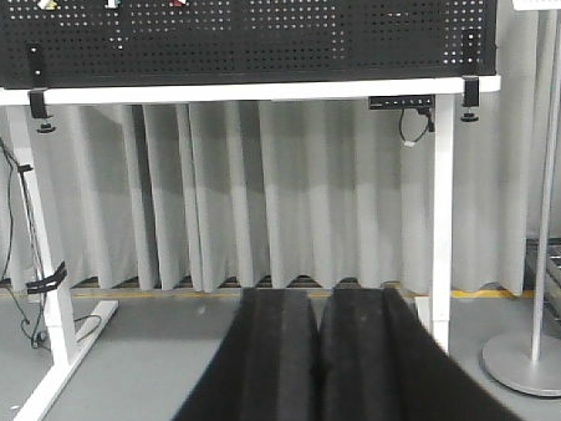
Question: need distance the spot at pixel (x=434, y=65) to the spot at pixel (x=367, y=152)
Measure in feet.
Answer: Approx. 2.5 feet

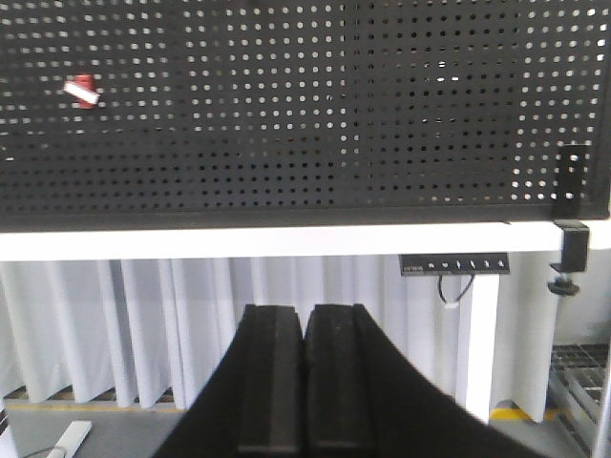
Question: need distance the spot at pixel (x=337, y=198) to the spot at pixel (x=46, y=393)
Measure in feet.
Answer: Approx. 4.7 feet

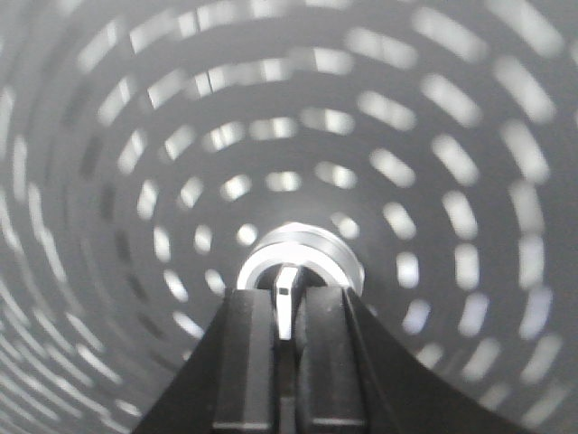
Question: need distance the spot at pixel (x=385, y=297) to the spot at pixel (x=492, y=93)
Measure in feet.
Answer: Approx. 0.2 feet

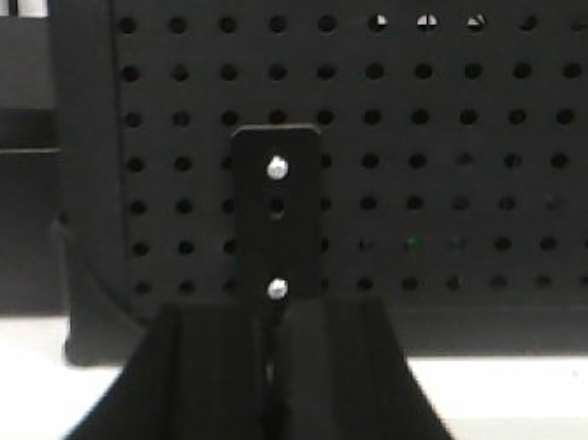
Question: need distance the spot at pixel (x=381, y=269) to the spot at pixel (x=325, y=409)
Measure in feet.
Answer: Approx. 0.7 feet

